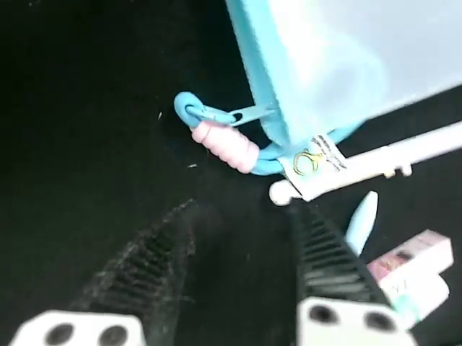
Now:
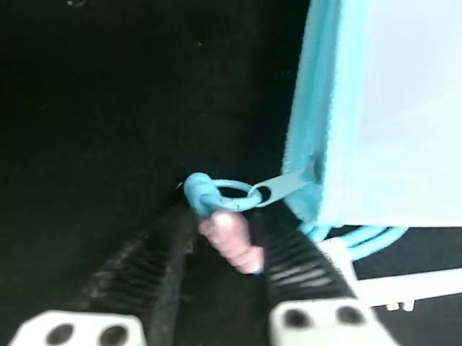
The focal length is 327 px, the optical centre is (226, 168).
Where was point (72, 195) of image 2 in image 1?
[82, 146]
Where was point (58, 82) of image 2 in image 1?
[42, 64]
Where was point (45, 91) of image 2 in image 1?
[35, 73]
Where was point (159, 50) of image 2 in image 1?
[106, 14]
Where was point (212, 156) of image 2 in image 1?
[179, 85]
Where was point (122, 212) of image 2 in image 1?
[124, 150]
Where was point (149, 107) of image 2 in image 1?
[115, 61]
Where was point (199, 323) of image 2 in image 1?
[219, 226]
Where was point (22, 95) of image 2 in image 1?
[21, 81]
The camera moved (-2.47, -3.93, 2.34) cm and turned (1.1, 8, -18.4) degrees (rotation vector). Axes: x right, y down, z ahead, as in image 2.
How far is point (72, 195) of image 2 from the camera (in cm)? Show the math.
In image 1: (82, 146)
Lens distortion: small
Without the rotation = (82, 146) rotated by (-1.1, -8, 18.4) degrees = (40, 96)
Parallax in y = 96 - 195 = -99 px
Pixels from centre = 96 - 168 = -72 px
Depth = (focal length * move down - pixels from centre * move ahead) / parallax = (327 * (-3.93) - (-72) * 2.34) / (-99) = (-1285.11 - (-168.48)) / (-99) = -1116.63 / (-99) = 11.3 cm
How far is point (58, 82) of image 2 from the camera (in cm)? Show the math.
In image 1: (42, 64)
Lens distortion: small
Without the rotation = (42, 64) rotated by (-1.1, -8, 18.4) degrees = (26, -2)
Parallax in y = -2 - 82 = -84 px
Pixels from centre = -2 - 168 = -170 px
Depth = (focal length * move down - pixels from centre * move ahead) / parallax = (327 * (-3.93) - (-170) * 2.34) / (-84) = (-1285.11 - (-397.8)) / (-84) = -887.31 / (-84) = 10.6 cm
